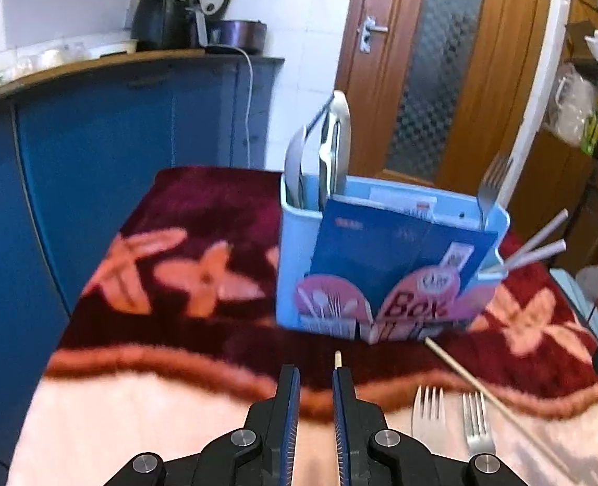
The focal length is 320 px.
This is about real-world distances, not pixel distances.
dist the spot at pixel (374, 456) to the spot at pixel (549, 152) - 1340 millimeters.
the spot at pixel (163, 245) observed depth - 317 millimeters.
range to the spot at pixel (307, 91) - 1415 millimeters.
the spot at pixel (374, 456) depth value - 66 millimeters.
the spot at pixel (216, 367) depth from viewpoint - 206 millimeters.
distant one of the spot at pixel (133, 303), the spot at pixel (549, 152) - The spot at pixel (549, 152).
